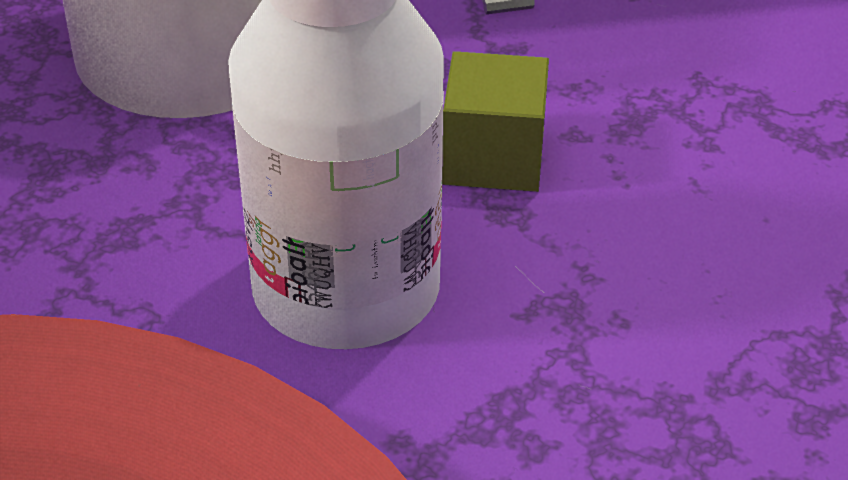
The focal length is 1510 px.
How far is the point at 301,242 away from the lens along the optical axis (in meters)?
0.365

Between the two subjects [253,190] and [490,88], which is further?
[490,88]

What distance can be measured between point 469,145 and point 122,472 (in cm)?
13.8

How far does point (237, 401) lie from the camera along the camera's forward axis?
0.350 m

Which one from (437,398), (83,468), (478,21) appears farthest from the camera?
(478,21)

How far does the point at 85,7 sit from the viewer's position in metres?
0.441

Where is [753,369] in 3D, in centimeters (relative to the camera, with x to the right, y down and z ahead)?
(8.4, 3.3, 38.4)

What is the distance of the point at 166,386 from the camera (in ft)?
1.163

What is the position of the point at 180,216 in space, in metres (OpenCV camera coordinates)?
(-0.068, -0.007, 0.425)

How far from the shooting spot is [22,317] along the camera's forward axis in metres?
0.366

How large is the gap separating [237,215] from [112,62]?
0.065 meters

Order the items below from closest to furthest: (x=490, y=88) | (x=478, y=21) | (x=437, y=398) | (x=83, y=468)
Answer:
(x=83, y=468)
(x=437, y=398)
(x=490, y=88)
(x=478, y=21)

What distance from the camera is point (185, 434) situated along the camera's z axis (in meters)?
0.348

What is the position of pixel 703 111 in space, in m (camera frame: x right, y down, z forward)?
(0.085, -0.039, 0.461)

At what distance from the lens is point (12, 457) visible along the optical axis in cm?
35.0

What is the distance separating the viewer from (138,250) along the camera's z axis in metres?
0.415

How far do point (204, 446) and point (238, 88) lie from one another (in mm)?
82

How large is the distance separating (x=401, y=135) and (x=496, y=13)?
162 mm

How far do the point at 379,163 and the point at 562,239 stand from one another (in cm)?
8.7

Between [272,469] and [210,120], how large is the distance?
14.9 centimetres

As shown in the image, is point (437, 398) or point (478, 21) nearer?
point (437, 398)

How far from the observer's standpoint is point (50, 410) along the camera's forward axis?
0.354 meters
